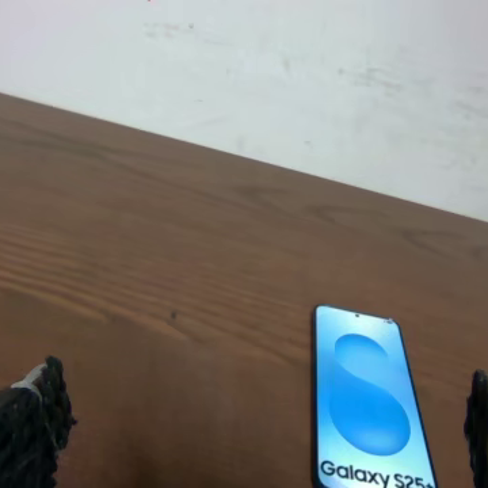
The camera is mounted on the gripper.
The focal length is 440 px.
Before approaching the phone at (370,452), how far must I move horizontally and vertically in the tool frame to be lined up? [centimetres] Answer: right: 6.0 / down: 15.8
